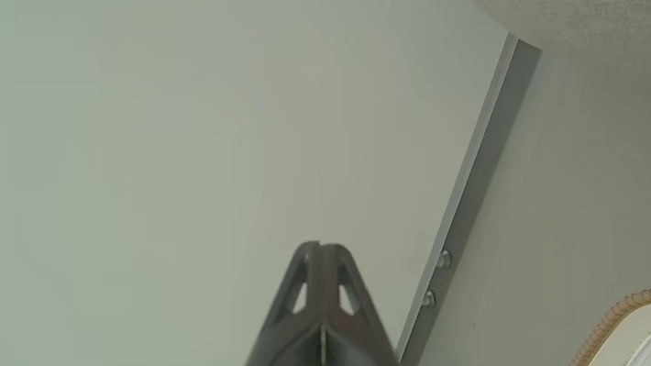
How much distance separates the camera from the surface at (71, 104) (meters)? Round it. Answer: 0.63 meters
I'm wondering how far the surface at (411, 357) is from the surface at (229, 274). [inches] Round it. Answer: 20 inches
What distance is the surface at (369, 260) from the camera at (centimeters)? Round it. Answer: 83 centimeters
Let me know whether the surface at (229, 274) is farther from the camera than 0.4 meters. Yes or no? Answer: yes
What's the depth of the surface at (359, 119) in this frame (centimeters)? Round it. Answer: 72 centimeters
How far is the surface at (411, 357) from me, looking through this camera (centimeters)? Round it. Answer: 102 centimeters
